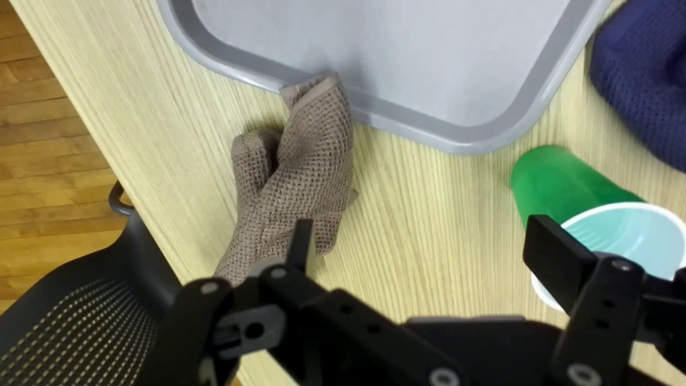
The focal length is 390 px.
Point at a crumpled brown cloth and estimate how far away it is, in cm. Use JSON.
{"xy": [300, 177], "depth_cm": 28.2}
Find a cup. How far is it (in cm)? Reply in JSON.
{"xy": [560, 180], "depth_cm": 28.2}
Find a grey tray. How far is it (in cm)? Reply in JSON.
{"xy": [455, 142], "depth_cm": 32.2}
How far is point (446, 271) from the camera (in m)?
0.414
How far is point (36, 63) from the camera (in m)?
1.093
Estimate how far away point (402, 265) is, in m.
0.415
